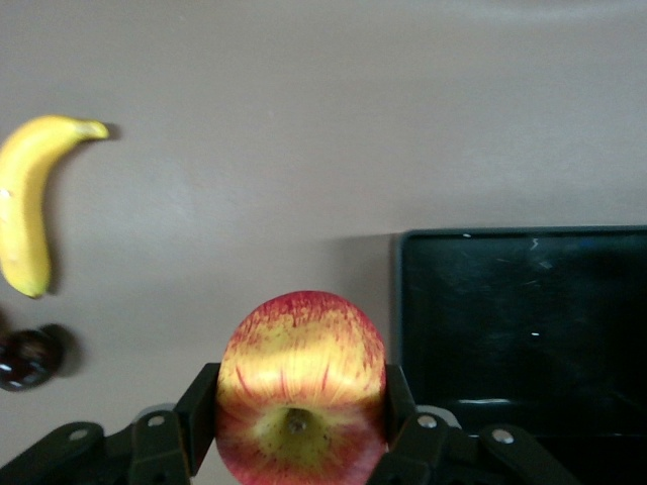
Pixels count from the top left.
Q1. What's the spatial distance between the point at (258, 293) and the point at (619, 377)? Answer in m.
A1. 0.388 metres.

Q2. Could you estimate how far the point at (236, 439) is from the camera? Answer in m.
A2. 0.136 metres.

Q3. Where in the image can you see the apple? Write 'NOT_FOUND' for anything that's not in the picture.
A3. (300, 399)

